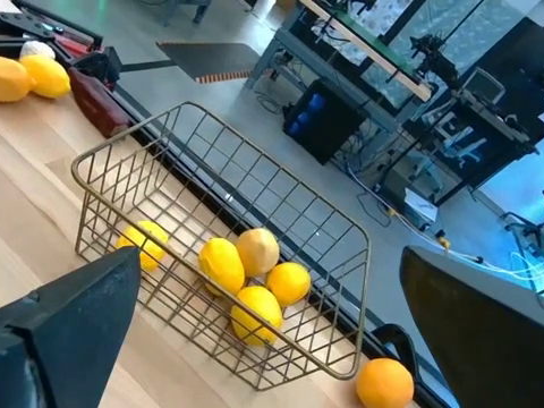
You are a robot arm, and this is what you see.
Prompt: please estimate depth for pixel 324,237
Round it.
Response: Roughly 2.3 m from the viewpoint.

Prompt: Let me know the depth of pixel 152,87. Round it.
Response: The camera is 2.4 m from pixel 152,87.

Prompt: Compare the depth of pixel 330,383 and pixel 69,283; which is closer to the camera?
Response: Pretty sure it's pixel 69,283.

